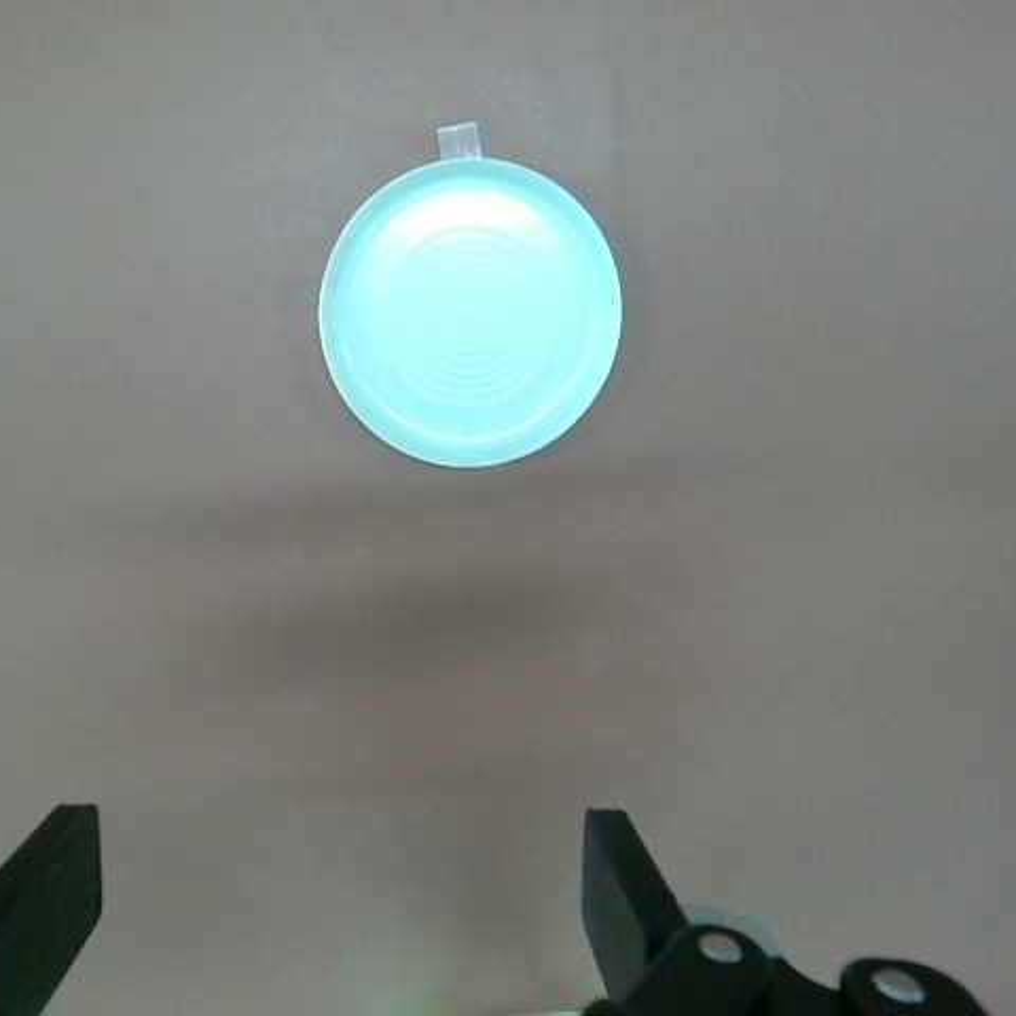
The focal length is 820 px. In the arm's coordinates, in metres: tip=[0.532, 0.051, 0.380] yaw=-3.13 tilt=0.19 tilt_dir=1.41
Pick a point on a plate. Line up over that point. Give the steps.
Plate: pixel (470, 305)
Going straight down, the gripper lands at: (398, 453)
Gap right in the picture ≈ 0.047 m
Gap up in the picture ≈ 0.093 m
Picture right, in the arm's axes = (cos(yaw), sin(yaw)) = (cos(-3.13), sin(-3.13)) = (-1.000, -0.012)
Picture up, in the arm's axes = (-sin(yaw), cos(yaw)) = (0.012, -1.000)
Move = gap right × picture right + gap up × picture up = 0.047 × (-1.000, -0.012) + 0.093 × (0.012, -1.000) = (-0.046, -0.094) m
Goal = tip + move = (0.532, 0.051) + (-0.046, -0.094) = (0.486, -0.043) m
Length of the move = √((-0.046)² + (-0.094)²) = 0.105 m
Lined up before moving (within 0.02 m)? 0.105 ≥ 0.02, so no
